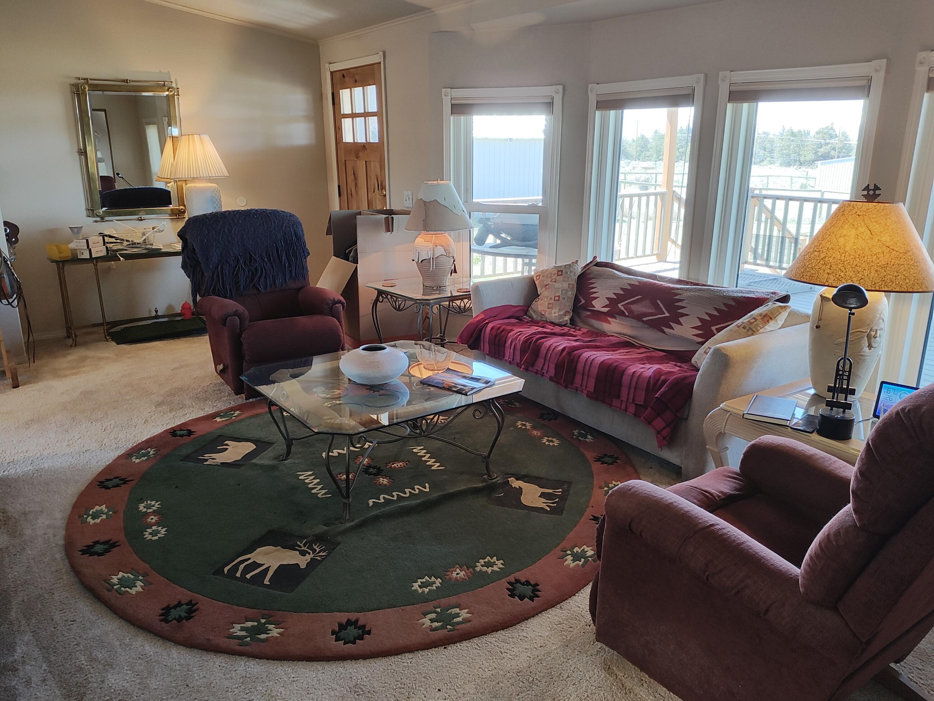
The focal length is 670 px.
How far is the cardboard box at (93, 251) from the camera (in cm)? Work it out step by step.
Edge pixels: (77, 254), (107, 250)
Actual size ≈ 22.5 cm
Size in pixels = √((107 − 77)² + (254 − 250)²) = 30 px
Depth = focal length × actual size / size in pixels = 670 × 22.5 / 30 = 502.5 cm
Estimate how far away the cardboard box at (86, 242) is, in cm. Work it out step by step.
Edge pixels: (69, 245), (104, 240)
Actual size ≈ 26.5 cm
Size in pixels = √((104 − 69)² + (245 − 240)²) = 35 px
Depth = focal length × actual size / size in pixels = 670 × 26.5 / 35 = 507.3 cm
